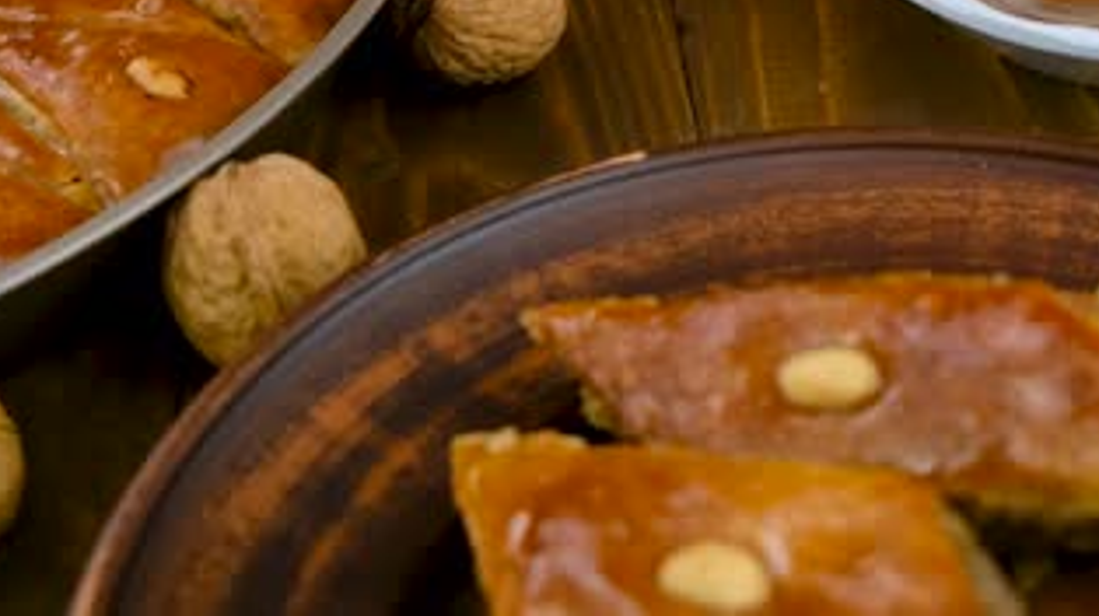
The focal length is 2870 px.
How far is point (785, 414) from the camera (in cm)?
38.0
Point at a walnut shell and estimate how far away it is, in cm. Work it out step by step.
Pixel: (253, 250)
Endpoints: (180, 323), (330, 180)
Apparent span = √((330 - 180)² + (323 - 180)²) = 207 px
Actual span ≈ 3.2 cm
Distance from the camera = focal length · actual span / apparent span = 2870 · 3.2 / 207 = 44.4 cm
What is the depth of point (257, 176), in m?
0.45
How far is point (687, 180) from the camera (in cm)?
43.4
